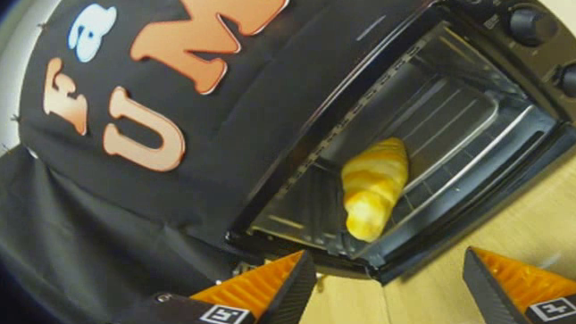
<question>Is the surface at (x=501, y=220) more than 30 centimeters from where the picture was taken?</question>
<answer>No.</answer>
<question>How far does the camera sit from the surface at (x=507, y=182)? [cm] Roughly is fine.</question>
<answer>Approx. 18 centimeters.</answer>
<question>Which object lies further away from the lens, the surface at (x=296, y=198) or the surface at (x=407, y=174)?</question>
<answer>The surface at (x=296, y=198).</answer>
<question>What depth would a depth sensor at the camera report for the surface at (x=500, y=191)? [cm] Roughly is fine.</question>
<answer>Approx. 19 centimeters.</answer>
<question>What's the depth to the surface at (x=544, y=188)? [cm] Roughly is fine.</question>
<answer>Approx. 18 centimeters.</answer>
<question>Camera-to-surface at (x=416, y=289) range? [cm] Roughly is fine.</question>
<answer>Approx. 27 centimeters.</answer>
